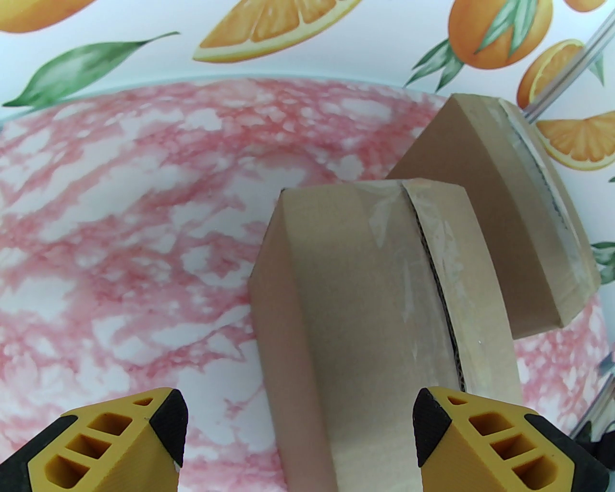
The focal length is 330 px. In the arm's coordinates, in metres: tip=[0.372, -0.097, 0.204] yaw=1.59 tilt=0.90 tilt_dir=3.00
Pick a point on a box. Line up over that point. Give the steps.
Box: at (337, 308)
Spot straight below the gripper: (237, 386)
Offset right in the picture ≈ 0.034 m
Offset up in the picture ≈ 0.038 m
Picture right, in the arm's axes = (cos(yaw), sin(yaw)) = (cos(1.59), sin(1.59)) = (-0.019, 1.000)
Picture up, in the arm's axes = (-sin(yaw), cos(yaw)) = (-1.000, -0.019)
Move = offset right × picture right + offset up × picture up = 0.034 × (-0.019, 1.000) + 0.038 × (-1.000, -0.019) = (-0.039, 0.033) m
Goal = tip + move = (0.372, -0.097) + (-0.039, 0.033) = (0.333, -0.064) m
Distance to move = √((-0.039)² + 0.033²) = 0.051 m
Lined up already (within 0.02 m)? 0.051 ≥ 0.02, so no
